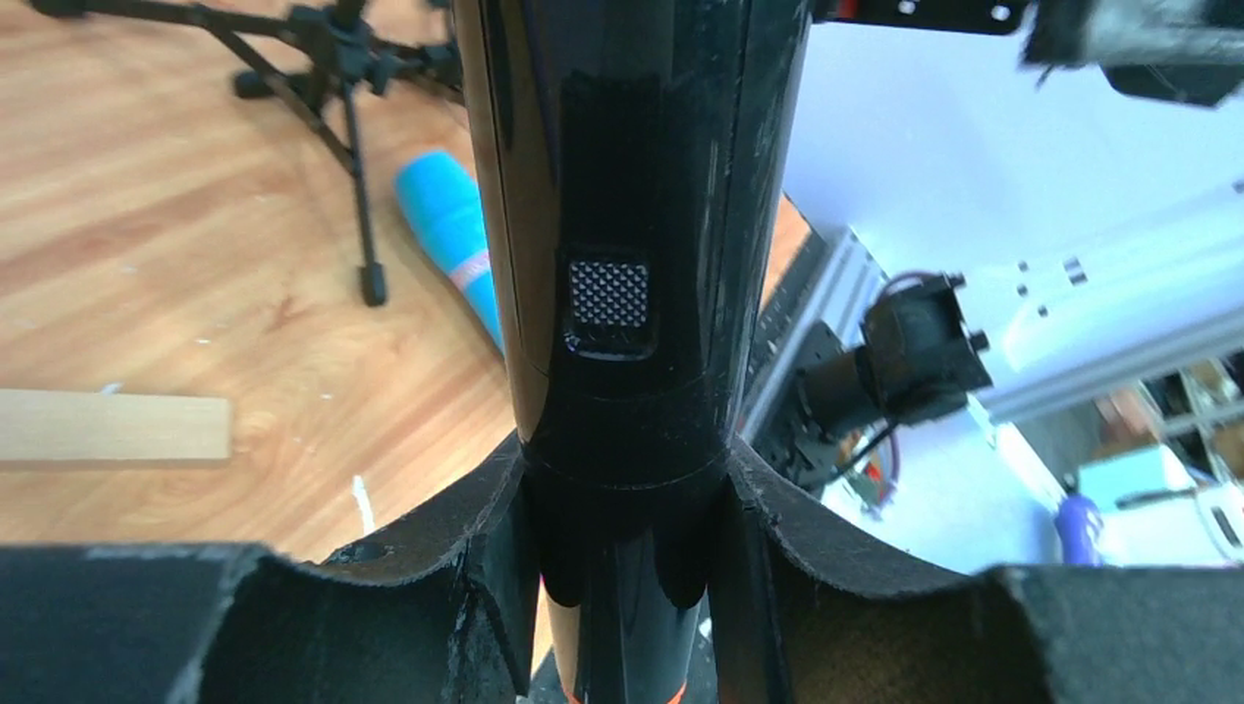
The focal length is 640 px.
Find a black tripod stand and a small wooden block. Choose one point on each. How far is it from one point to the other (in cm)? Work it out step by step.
Black tripod stand: at (326, 30), depth ≈ 28.7 cm
Small wooden block: at (62, 426), depth ≈ 21.7 cm
Offset across the image ≈ 18.3 cm
Depth offset = 28.7 − 21.7 = 7.0 cm
Total distance = √(offset across the image² + depth offset²) = √(18.3² + 7.0²) = 19.6 cm
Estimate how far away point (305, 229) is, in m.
0.318
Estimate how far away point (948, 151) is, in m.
0.672
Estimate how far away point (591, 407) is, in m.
0.085
